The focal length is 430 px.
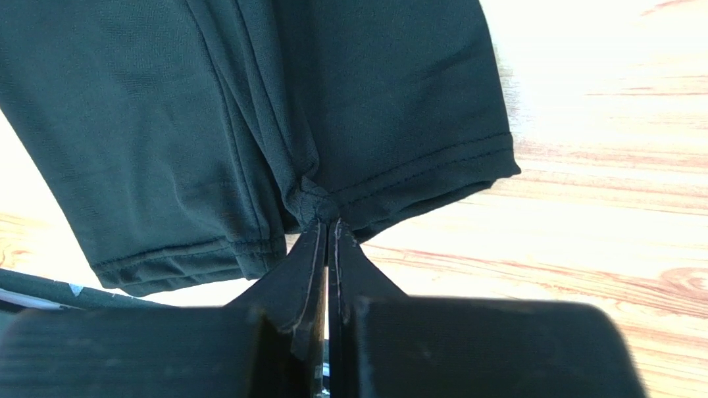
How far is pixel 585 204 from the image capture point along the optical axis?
186mm

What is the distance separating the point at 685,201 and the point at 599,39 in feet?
0.249

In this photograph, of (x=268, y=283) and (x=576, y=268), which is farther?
(x=576, y=268)

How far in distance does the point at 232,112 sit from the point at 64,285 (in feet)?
0.637

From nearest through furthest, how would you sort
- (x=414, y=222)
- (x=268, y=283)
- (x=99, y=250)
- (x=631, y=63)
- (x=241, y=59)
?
1. (x=268, y=283)
2. (x=631, y=63)
3. (x=241, y=59)
4. (x=414, y=222)
5. (x=99, y=250)

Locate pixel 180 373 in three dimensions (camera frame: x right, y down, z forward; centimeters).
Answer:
(-1.3, 1.3, 3.1)

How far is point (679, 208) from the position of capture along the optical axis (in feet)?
0.590

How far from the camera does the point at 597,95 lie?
0.550ft

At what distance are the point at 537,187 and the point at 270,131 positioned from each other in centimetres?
11.9

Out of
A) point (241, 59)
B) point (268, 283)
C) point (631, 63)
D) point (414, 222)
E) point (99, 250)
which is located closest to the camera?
point (268, 283)

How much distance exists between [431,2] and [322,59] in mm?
49

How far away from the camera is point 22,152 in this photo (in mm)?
234

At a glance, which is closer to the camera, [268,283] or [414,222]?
[268,283]

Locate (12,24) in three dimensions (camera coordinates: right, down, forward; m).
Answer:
(-0.174, -0.089, 0.199)

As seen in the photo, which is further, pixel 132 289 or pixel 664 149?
pixel 132 289

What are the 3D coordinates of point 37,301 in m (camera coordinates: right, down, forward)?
(-0.230, 0.075, 0.294)

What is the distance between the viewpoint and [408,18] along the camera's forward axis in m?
0.166

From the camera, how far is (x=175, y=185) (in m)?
0.216

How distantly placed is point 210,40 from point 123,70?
0.053 meters

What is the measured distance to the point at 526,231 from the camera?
7.73 inches

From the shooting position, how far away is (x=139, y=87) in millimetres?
200

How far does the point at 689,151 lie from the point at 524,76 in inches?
2.71

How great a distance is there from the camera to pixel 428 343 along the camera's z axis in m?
0.033
